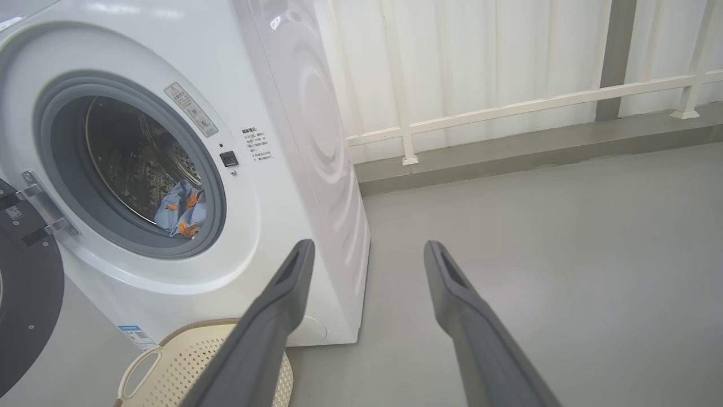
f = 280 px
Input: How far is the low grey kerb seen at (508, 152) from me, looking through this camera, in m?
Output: About 1.170 metres.
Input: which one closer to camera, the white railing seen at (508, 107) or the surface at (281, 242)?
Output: Going with the surface at (281, 242).
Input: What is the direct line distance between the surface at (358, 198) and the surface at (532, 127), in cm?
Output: It comes to 100.1 centimetres.
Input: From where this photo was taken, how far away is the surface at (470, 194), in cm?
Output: 110.2 centimetres or so.
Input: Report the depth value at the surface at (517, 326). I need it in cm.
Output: 58.1 centimetres.
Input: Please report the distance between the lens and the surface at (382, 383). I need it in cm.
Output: Estimated at 54.7 centimetres.
